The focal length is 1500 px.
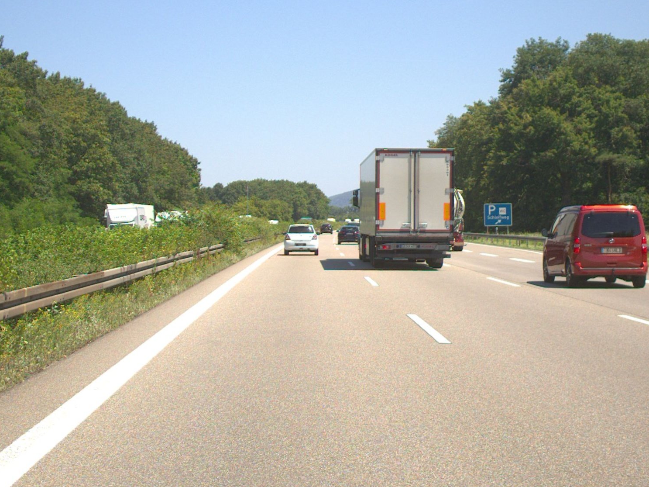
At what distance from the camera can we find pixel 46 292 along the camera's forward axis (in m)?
18.4

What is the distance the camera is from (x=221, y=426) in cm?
1110

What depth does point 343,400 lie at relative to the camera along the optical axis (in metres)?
12.8

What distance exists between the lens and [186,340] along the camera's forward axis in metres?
19.1

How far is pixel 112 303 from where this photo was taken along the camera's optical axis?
22.6 metres

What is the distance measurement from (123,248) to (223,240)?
24.7 metres

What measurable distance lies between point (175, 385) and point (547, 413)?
3.69 metres

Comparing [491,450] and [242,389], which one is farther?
[242,389]

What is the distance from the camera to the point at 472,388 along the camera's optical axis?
1375cm

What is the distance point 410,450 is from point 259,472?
51.0 inches

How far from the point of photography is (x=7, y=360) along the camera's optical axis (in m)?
14.6

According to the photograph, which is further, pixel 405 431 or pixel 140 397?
pixel 140 397

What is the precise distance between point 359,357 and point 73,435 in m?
6.56

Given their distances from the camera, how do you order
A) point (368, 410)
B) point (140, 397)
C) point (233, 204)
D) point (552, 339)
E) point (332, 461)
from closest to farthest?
point (332, 461)
point (368, 410)
point (140, 397)
point (552, 339)
point (233, 204)

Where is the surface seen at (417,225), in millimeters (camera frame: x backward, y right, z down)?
(-48309, 3005, -572)

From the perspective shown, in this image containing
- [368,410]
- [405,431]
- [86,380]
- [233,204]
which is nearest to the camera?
[405,431]

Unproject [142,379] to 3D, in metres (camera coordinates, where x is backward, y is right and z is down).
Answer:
(-14.30, -1.74, 1.29)

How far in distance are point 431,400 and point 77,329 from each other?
22.4 feet

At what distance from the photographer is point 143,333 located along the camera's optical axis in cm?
1995

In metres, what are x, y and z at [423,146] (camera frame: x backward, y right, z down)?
(-48.08, 3.17, -3.10)

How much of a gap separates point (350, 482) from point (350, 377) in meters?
5.97

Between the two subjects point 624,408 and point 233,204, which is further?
point 233,204

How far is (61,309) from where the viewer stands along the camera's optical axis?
19469 mm
